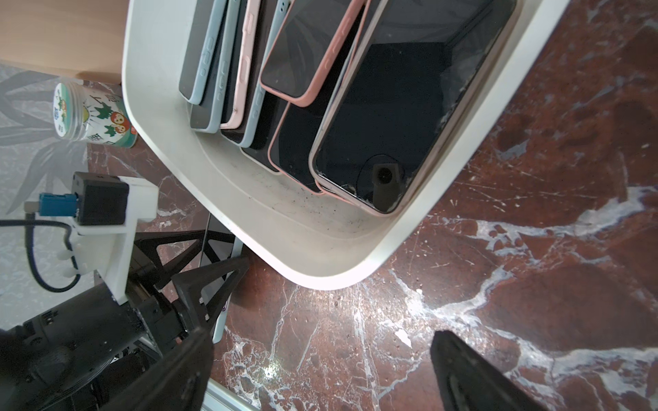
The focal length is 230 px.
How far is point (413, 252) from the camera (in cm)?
19.8
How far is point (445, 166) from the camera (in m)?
0.101
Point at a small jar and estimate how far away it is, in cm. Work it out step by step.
Pixel: (90, 116)
Endpoints: (91, 142), (99, 90)
Size in pixels = √((99 − 91)² + (142 − 90)²) = 53 px
Actual size ≈ 7.9 cm
Distance = focal length × actual size ÷ size in pixels = 230 × 7.9 ÷ 53 = 34.3 cm
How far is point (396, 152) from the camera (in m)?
0.164
